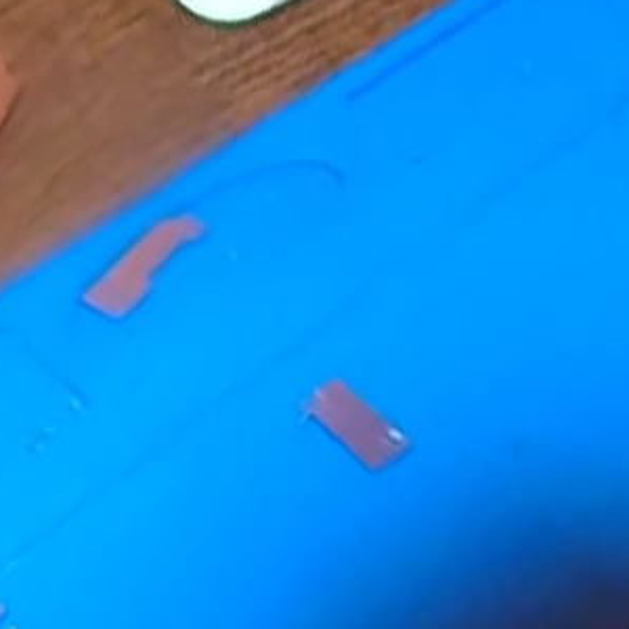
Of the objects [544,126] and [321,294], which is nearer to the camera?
[321,294]

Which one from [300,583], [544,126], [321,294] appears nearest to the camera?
[300,583]

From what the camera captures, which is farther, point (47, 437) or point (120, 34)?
point (120, 34)

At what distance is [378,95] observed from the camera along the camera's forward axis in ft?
0.937

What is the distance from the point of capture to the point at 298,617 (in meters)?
0.211

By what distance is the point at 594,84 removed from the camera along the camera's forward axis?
286 mm

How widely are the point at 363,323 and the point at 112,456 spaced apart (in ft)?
0.154

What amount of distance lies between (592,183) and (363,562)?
0.089 meters

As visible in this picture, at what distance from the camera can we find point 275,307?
0.822ft

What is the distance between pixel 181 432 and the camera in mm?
233

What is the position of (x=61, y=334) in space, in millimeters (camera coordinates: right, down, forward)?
(-41, 3, 248)

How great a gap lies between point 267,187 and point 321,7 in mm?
56

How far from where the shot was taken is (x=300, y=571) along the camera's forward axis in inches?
8.49

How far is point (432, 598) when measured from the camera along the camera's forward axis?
0.213 metres

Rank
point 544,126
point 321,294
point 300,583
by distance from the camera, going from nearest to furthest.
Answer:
1. point 300,583
2. point 321,294
3. point 544,126

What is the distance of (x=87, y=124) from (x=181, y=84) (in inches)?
0.78

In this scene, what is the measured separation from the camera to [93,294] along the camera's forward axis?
0.253 m

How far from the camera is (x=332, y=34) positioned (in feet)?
0.990

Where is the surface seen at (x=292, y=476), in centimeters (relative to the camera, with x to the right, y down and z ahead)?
(-0.3, 2.4, 22.7)

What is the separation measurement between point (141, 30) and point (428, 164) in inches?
2.71

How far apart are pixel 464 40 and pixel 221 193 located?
63 millimetres

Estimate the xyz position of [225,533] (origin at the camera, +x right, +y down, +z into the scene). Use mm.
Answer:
(-13, 32, 221)

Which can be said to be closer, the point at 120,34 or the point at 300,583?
the point at 300,583
